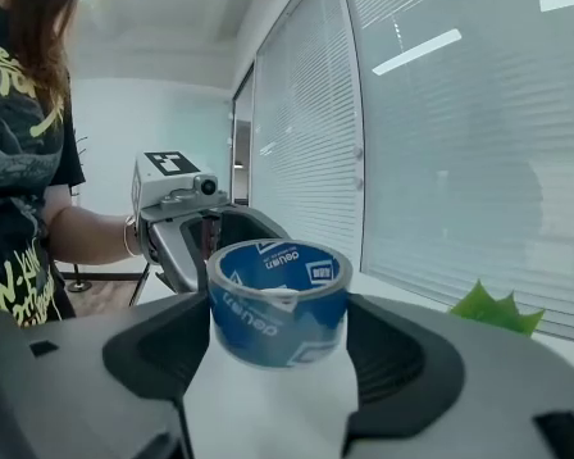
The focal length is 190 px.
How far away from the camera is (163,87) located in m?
1.719

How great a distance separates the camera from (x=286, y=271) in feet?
0.492

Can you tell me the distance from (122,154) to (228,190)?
1360 mm

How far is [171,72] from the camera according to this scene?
5.610ft

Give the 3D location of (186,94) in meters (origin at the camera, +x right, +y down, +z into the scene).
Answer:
(-1.252, -1.648, 1.855)

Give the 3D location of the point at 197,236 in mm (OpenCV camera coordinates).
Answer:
(-94, 9, 194)

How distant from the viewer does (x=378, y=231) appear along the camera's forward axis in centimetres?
54.9

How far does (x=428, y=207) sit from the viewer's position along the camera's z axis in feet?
1.359

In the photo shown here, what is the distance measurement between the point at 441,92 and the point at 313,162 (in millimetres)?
543

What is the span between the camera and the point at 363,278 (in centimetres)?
54.5

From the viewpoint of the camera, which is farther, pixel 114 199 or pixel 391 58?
pixel 114 199

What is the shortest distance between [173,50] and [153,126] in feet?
3.751

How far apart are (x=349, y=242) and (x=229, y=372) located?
1.738 ft

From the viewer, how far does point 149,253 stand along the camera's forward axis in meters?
0.172

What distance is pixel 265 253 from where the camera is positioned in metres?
0.147

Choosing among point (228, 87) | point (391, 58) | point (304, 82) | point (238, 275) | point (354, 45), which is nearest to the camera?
point (238, 275)

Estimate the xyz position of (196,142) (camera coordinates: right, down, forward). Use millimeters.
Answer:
(-1089, -1021, 2024)

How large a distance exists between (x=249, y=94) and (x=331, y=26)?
156.2 cm

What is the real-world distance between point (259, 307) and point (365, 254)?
570mm

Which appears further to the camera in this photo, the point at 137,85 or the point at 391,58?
the point at 137,85

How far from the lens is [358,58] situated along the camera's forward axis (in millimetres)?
497

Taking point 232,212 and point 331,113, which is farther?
point 331,113

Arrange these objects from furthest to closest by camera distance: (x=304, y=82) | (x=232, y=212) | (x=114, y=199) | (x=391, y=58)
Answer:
(x=114, y=199) > (x=304, y=82) > (x=391, y=58) > (x=232, y=212)
